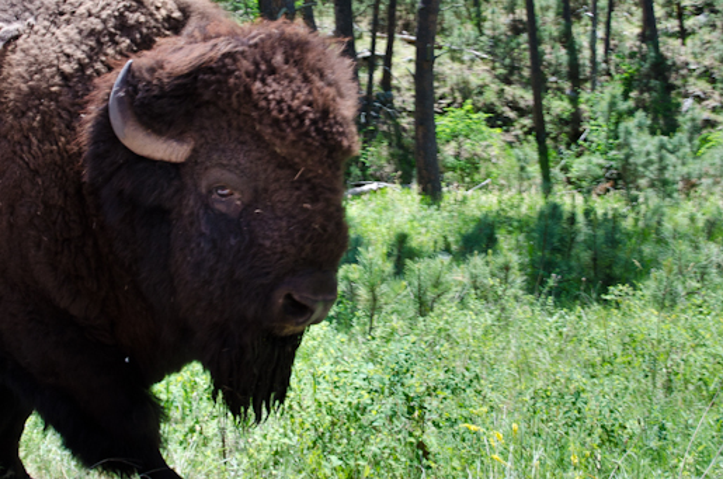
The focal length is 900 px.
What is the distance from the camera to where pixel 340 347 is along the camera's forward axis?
794 cm

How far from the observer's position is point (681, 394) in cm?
683

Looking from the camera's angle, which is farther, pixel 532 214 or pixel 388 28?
pixel 388 28

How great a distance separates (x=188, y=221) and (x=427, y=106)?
51.1ft

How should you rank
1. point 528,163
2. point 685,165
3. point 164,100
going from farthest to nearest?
point 528,163 > point 685,165 > point 164,100

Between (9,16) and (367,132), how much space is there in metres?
24.2

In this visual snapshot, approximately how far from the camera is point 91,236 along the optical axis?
12.1 ft

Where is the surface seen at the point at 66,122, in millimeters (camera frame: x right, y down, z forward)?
(-1235, -486, 3679)

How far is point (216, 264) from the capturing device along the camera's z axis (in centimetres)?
342

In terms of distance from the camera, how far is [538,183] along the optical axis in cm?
2458

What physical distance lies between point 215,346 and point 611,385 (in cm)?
391

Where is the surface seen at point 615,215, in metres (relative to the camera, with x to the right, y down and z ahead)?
(4.12, -0.42, 15.03)

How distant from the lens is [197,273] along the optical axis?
3461mm

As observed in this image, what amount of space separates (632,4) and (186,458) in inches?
1400

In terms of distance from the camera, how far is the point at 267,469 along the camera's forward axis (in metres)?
5.14

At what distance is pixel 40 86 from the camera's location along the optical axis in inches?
146

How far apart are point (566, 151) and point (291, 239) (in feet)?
84.9

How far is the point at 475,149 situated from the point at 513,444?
23286 millimetres

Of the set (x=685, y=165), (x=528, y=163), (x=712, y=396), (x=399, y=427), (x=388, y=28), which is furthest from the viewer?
(x=388, y=28)

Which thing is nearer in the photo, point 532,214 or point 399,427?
point 399,427

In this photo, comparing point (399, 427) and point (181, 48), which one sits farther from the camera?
point (399, 427)

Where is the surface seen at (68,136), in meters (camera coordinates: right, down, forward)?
(-1.22, -0.42, 3.65)

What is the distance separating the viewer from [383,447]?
514 centimetres
